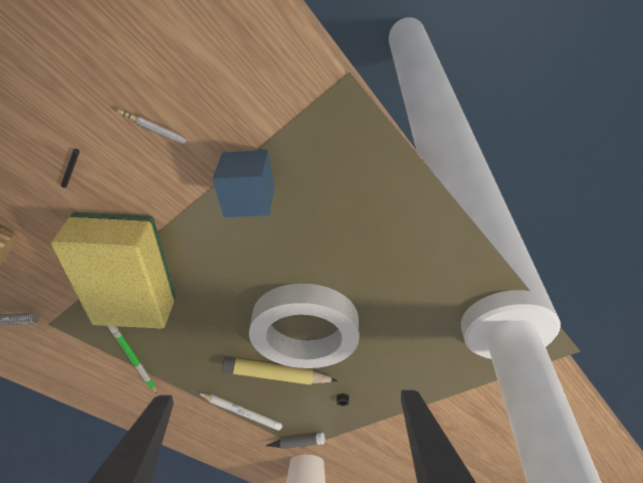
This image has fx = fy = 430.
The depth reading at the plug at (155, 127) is 11.9 inches.
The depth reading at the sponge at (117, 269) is 13.8 inches.
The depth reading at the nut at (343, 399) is 21.5 inches.
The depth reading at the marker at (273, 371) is 19.6 inches.
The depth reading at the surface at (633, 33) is 42.0 inches.
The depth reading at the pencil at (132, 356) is 19.6 inches.
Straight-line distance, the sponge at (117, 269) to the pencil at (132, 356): 7.5 inches.
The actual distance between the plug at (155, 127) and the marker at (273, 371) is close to 12.1 inches.
